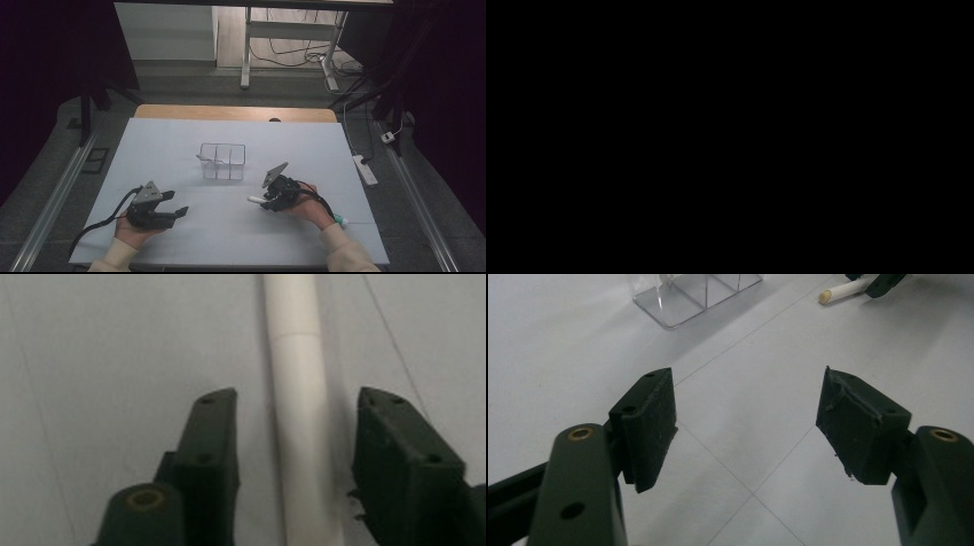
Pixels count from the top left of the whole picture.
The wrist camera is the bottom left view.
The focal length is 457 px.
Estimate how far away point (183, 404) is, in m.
0.12
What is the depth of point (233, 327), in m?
0.12
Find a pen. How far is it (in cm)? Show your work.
Pixel: (302, 454)
Edge pixels: (276, 444), (328, 439)
Apparent span = √((328 - 276)² + (444 - 439)²) = 52 px
True span ≈ 1.2 cm
Depth = focal length · true span / apparent span = 457 · 1.2 / 52 = 10.5 cm
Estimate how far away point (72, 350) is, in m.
0.12
